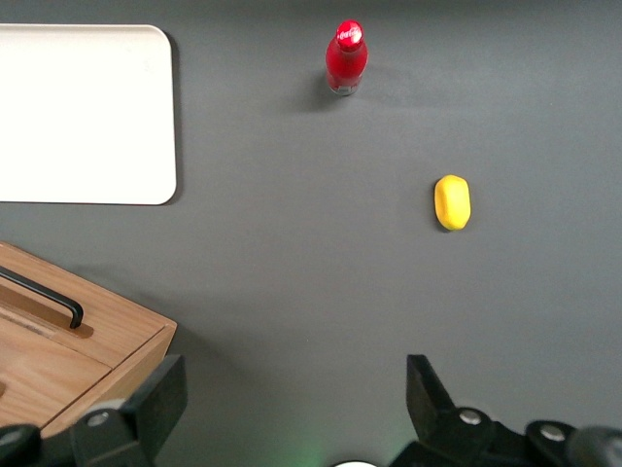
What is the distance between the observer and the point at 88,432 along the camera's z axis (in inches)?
3.62

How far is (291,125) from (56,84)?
0.365m

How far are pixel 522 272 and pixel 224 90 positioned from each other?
0.544m

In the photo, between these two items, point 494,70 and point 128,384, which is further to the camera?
point 494,70

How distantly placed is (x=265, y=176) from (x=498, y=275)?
1.313 feet

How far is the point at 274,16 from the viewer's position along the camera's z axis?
1.796 ft

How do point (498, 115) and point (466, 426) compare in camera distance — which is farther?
point (498, 115)

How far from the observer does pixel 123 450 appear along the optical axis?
0.079 meters

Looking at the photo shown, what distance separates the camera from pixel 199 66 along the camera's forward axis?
56.1 centimetres

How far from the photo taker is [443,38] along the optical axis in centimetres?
54.6

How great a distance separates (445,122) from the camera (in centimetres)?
56.3

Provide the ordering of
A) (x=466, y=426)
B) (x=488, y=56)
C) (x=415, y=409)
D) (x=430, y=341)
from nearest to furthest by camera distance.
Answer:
(x=466, y=426) → (x=415, y=409) → (x=488, y=56) → (x=430, y=341)

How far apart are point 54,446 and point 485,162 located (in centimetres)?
59.9

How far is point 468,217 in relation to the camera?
0.552m

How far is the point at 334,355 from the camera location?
2.038ft

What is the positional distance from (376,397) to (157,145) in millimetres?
542

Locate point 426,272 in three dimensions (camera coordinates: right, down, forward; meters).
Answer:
(0.177, 0.062, 0.597)

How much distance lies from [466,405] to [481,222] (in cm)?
30.9

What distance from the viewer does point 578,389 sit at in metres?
0.620

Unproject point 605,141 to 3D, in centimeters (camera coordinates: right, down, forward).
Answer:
(43.9, -14.0, 56.0)

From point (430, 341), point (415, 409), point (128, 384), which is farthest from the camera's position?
point (430, 341)

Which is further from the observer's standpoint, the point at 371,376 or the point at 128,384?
the point at 371,376

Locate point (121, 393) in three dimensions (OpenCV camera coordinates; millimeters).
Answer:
(-222, 183, 427)
